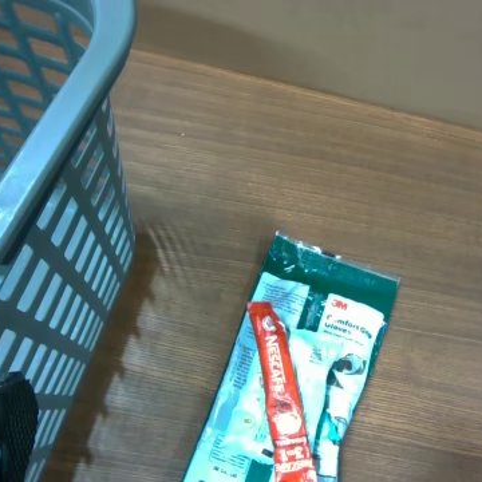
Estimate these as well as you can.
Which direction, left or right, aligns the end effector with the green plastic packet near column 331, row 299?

right

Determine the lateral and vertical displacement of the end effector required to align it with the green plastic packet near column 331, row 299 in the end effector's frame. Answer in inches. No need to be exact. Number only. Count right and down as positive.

2, 7

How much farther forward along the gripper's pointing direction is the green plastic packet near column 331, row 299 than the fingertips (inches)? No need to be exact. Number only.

12

